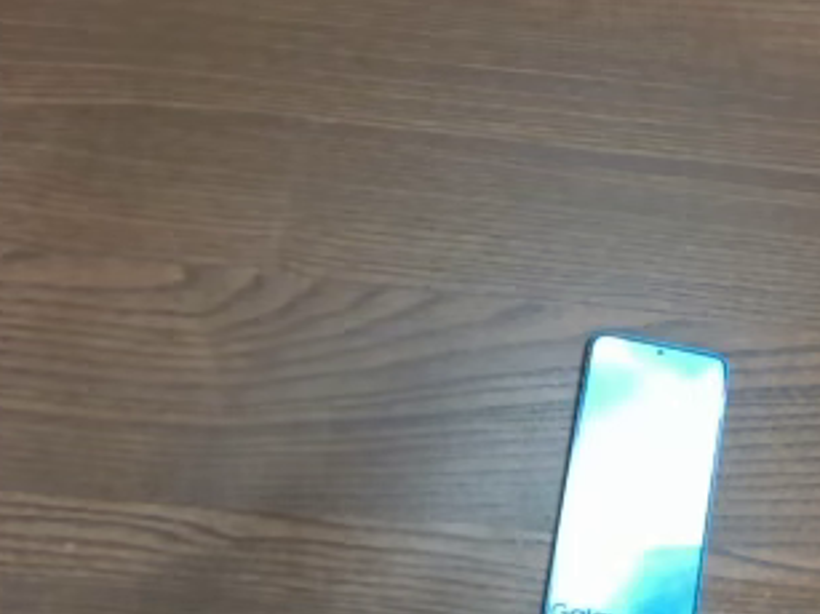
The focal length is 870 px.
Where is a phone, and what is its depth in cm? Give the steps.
Location: (626, 583)
Endpoints: (564, 484), (708, 509)
Apparent span = √((708 − 564)² + (509 − 484)²) = 146 px
True span ≈ 7.6 cm
Distance from the camera = focal length × true span ÷ apparent span = 870 × 7.6 ÷ 146 = 45.3 cm
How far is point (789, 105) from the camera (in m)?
0.502
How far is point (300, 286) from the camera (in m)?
0.452
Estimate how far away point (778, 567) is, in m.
0.451
